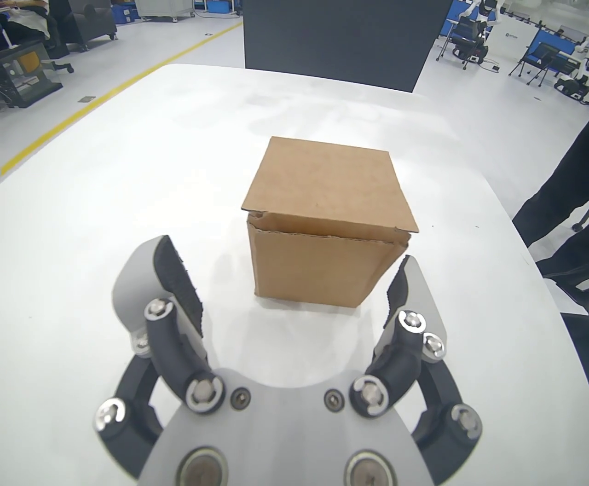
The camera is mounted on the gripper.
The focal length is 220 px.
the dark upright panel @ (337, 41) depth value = 0.79 m.
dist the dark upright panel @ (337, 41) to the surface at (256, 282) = 1.05 m.
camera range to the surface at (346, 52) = 0.82 m.
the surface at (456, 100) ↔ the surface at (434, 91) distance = 0.29 m.
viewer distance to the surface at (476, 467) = 0.11 m.
